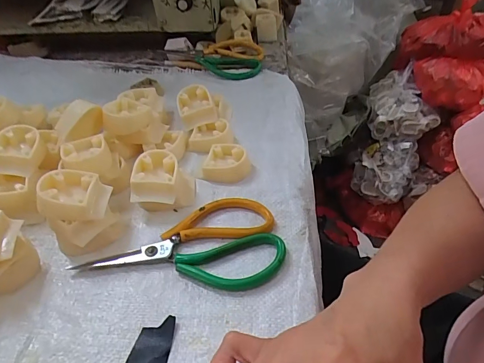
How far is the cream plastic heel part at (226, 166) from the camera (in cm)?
42.4
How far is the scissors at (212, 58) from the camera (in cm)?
60.7
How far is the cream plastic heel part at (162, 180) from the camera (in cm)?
38.9
